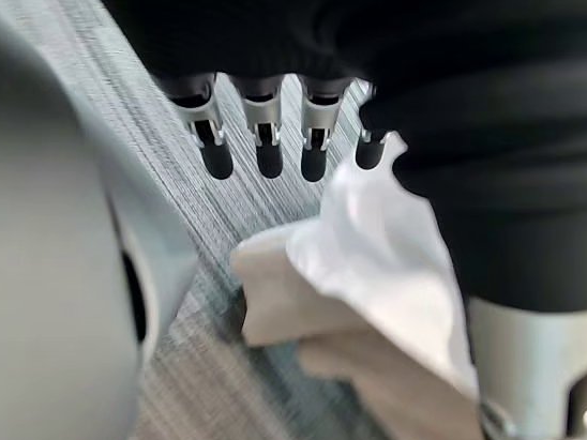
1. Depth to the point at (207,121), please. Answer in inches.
5.1 in.
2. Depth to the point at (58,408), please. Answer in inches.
3.8 in.
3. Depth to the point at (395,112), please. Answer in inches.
2.4 in.
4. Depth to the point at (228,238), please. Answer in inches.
20.7 in.
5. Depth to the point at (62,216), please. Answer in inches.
3.9 in.
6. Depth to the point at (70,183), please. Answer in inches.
4.1 in.
